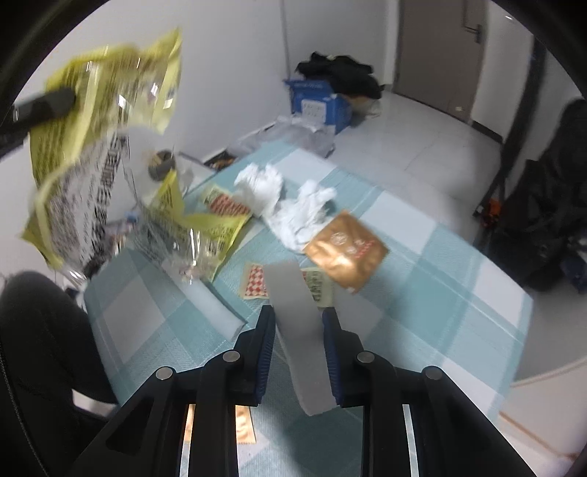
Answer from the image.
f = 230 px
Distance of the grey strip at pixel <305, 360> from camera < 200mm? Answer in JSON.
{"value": true}

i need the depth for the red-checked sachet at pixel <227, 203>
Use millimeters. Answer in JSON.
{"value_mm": 244}

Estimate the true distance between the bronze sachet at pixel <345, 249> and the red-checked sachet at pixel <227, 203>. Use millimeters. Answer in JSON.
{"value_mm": 141}

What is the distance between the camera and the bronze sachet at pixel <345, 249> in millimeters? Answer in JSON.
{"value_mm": 193}

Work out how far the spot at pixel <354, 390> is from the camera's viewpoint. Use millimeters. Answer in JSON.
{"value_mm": 61}

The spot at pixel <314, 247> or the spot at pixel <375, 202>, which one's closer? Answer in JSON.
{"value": "spot at pixel <314, 247>"}

